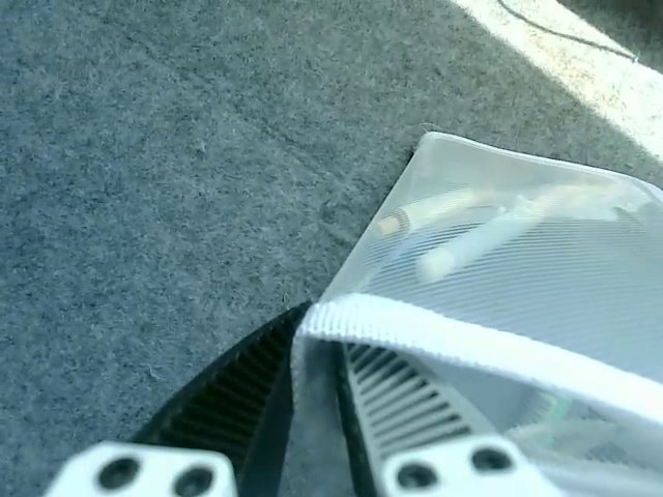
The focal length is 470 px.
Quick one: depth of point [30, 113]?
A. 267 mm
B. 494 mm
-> A. 267 mm
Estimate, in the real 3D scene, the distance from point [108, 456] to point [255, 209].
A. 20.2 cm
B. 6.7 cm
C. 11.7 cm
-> A. 20.2 cm
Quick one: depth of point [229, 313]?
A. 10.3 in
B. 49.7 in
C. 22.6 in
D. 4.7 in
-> A. 10.3 in
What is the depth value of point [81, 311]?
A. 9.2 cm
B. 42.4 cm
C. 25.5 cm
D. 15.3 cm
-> C. 25.5 cm
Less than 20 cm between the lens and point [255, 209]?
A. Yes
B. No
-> B. No
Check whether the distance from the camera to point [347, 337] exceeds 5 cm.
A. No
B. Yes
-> B. Yes
